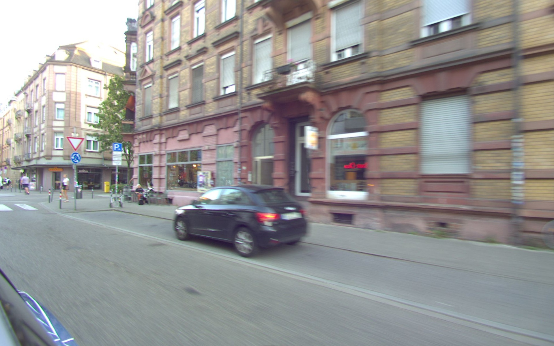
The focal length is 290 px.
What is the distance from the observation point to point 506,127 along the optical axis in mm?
6873

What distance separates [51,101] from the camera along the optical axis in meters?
35.1

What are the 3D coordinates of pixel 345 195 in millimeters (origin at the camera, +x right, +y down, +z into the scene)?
(2420, 752, 9549)

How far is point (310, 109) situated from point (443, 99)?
13.3ft

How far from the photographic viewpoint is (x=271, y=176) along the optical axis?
13633mm

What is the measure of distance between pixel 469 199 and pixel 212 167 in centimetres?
1042

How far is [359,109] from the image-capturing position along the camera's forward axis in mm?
9172

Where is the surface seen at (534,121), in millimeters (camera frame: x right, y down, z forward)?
(5873, -1106, 6449)

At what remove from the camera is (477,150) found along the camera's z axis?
7.18 m

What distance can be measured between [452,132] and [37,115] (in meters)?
49.7

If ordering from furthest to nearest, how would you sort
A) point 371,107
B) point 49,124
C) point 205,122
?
point 49,124 > point 205,122 > point 371,107

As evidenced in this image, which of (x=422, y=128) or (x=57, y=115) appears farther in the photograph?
(x=57, y=115)

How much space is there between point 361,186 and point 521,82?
15.9ft

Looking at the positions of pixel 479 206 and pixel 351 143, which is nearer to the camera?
pixel 479 206

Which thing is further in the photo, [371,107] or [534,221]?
[371,107]

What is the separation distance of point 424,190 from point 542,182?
2418 mm

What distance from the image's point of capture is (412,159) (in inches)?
322

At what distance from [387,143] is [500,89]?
9.38 ft

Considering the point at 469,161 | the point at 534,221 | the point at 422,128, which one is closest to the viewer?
the point at 534,221

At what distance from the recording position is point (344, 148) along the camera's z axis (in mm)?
10315

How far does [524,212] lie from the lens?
21.1 feet

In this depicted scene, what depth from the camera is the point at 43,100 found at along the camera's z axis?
37.1 m

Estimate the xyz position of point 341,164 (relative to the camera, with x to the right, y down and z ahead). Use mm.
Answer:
(2559, -266, 10656)
